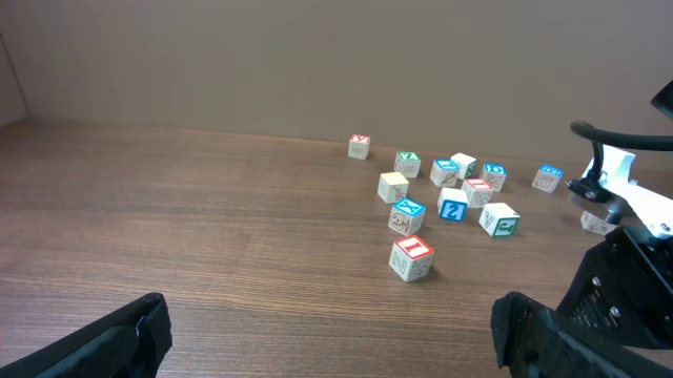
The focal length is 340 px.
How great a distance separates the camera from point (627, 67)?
0.550 metres

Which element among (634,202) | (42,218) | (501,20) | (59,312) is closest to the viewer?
(634,202)

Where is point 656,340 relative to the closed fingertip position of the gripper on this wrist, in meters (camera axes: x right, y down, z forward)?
(0.182, 0.052, 0.097)

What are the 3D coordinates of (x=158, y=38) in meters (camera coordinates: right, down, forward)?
(-0.285, -0.243, 0.539)

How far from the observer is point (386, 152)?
0.599 meters

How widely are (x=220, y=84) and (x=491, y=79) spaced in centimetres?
45.5

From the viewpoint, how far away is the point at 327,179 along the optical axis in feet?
1.646

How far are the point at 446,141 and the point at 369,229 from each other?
301mm

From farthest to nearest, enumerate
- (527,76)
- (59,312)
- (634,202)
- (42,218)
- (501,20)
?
(527,76)
(501,20)
(42,218)
(59,312)
(634,202)

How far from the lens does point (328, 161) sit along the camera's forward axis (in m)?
0.553

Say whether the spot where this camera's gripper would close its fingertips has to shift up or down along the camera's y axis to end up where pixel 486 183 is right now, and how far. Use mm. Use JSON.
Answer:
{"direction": "up", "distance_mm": 44}

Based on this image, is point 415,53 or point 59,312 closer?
point 59,312

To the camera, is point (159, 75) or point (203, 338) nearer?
point (203, 338)

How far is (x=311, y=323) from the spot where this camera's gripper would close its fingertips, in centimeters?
20.8

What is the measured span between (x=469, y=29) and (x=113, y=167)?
0.564 meters

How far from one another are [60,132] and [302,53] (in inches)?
16.19

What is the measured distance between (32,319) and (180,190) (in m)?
0.204

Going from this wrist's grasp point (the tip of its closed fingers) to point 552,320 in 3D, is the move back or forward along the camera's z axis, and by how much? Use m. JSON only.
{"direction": "back", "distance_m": 0.020}

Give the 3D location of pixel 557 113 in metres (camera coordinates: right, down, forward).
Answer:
(0.387, -0.134, 0.593)

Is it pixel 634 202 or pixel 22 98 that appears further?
pixel 22 98

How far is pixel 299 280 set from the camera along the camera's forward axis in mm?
326

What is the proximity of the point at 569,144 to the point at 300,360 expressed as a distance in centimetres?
62.1

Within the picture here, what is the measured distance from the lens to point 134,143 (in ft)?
1.775

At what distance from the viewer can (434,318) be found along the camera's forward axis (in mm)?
304

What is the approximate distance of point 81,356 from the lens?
64 millimetres

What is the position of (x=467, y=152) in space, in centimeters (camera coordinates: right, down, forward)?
(24.3, -7.0, 63.3)

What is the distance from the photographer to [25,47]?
54.8 cm
